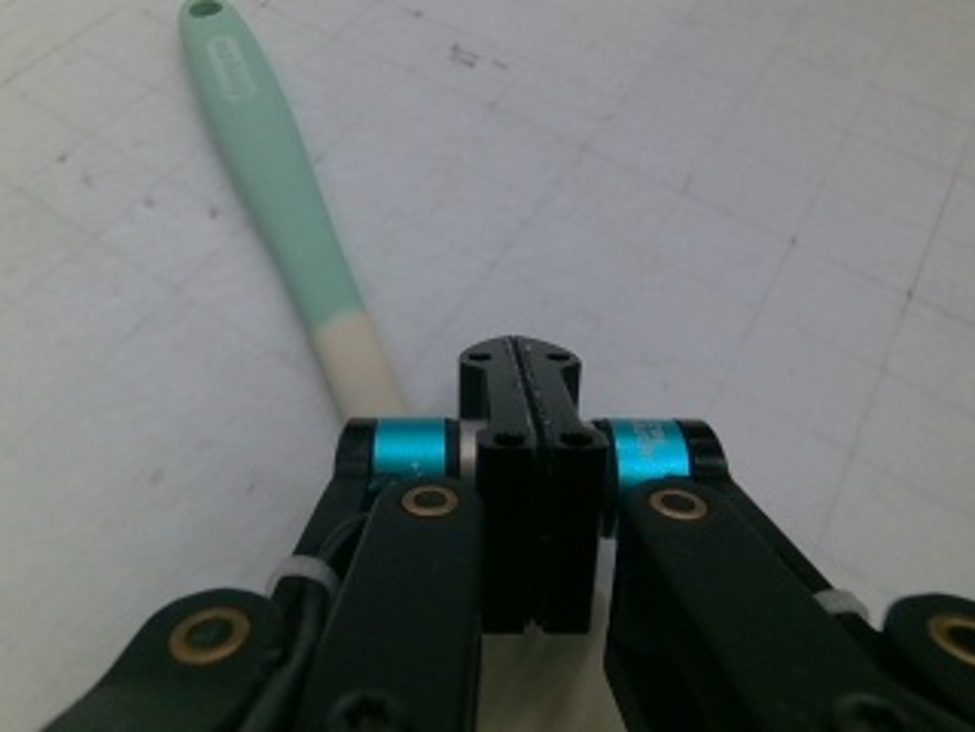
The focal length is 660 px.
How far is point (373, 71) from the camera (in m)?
0.159
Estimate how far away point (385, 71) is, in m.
0.159
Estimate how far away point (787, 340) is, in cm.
12.2
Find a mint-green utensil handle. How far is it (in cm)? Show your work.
Position in the image: (275, 169)
Edge pixels: (254, 224), (322, 196)
Apparent span = √((322 − 254)² + (224 − 196)²) = 74 px
True span ≈ 1.5 cm
Depth = focal length × true span / apparent span = 660 × 1.5 / 74 = 13.4 cm
